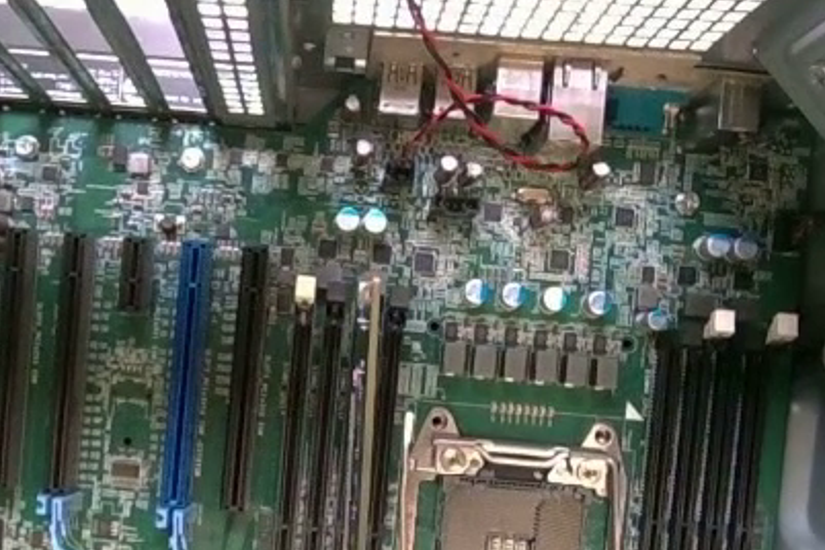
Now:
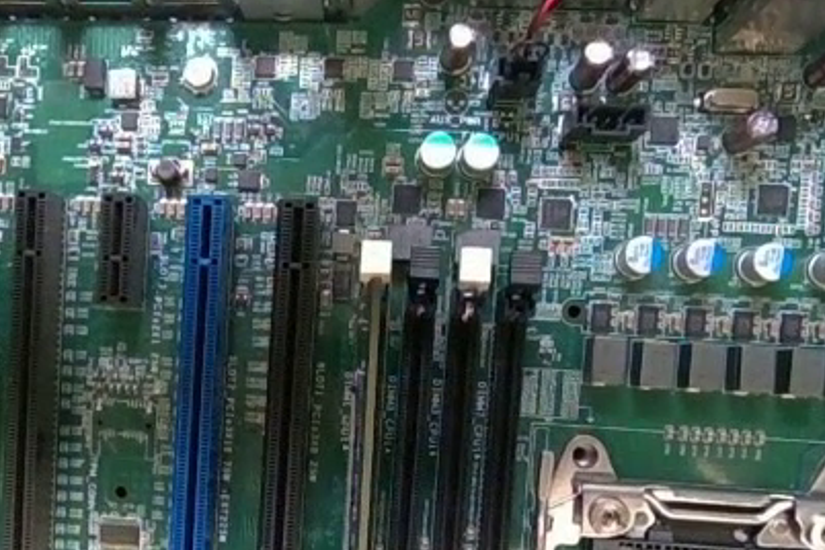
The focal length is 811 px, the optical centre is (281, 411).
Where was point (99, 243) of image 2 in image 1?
[120, 269]
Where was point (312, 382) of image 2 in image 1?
[262, 368]
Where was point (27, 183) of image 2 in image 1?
[69, 226]
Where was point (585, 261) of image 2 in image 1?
[442, 294]
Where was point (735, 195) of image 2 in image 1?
[536, 256]
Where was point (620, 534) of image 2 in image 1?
[461, 473]
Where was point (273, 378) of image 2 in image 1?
[236, 365]
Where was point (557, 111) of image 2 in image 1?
[425, 196]
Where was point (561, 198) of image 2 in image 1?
[427, 252]
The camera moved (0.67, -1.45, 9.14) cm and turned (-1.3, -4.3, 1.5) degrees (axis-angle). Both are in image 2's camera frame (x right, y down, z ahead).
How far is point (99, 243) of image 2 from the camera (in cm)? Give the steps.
In image 1: (120, 269)
Lens distortion: small
Without the rotation = (120, 269) rotated by (1.3, 4.3, -1.5) degrees = (178, 255)
Disparity in x = 178 - 99 = 79 px
Pixels from centre = 178 - 281 = -103 px
Depth = (focal length * move right - pixels from centre * move ahead) / disparity = (811 * 0.67 - (-103) * 9.14) / 79 = (543.37 - (-941.42)) / 79 = 1484.79 / 79 = 18.8 cm
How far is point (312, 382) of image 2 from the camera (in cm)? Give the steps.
In image 1: (262, 368)
Lens distortion: small
Without the rotation = (262, 368) rotated by (1.3, 4.3, -1.5) degrees = (322, 349)
Disparity in y = 349 - 382 = -33 px
Pixels from centre = 349 - 411 = -62 px
Depth = (focal length * move down - pixels from centre * move ahead) / disparity = (811 * (-1.45) - (-62) * 9.14) / (-33) = (-1175.95 - (-566.68)) / (-33) = -609.27 / (-33) = 18.5 cm
